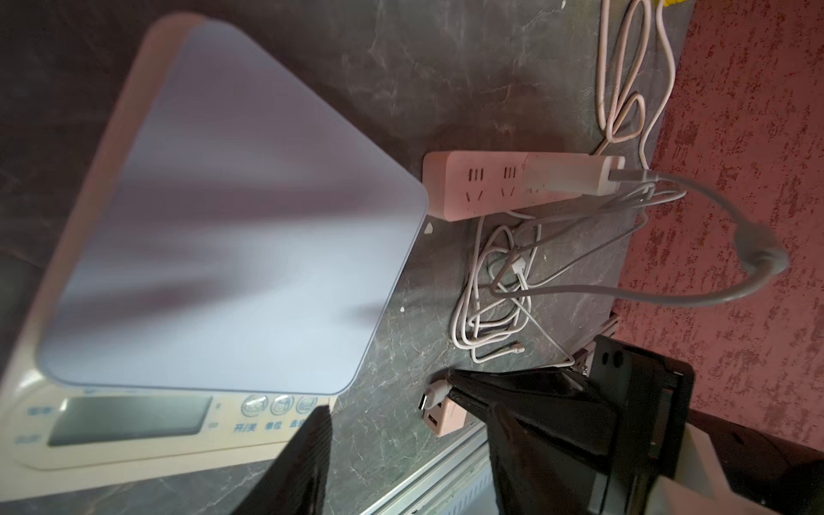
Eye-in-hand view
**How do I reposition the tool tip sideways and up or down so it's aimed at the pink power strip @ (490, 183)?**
6.2 centimetres to the right, 3.5 centimetres up

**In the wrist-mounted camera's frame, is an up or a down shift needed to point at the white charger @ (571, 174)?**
up

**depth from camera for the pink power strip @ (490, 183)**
~22.0 centimetres

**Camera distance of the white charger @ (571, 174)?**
~21.5 centimetres

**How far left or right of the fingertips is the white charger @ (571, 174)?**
12.1 centimetres to the right

